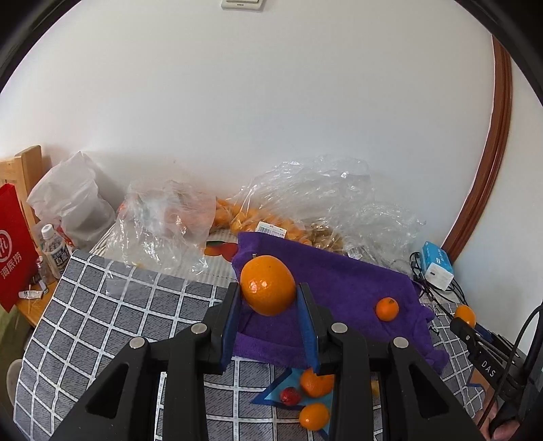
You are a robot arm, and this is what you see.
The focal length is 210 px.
nearest to cam (the spot at pixel (362, 172)|the small mandarin at (387, 309)):
the small mandarin at (387, 309)
the purple towel at (340, 270) range from camera:
368 mm
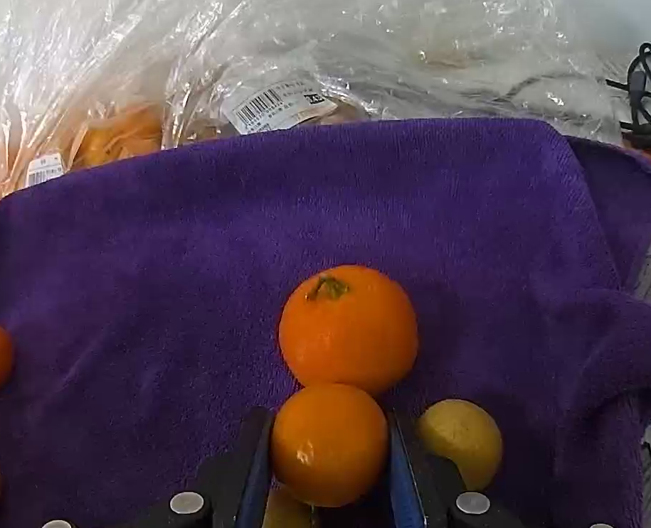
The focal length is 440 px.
nearest to cam (the purple towel at (250, 224)|the spot at pixel (632, 465)):
the spot at pixel (632, 465)
the spot at pixel (527, 381) range from camera:
125 mm
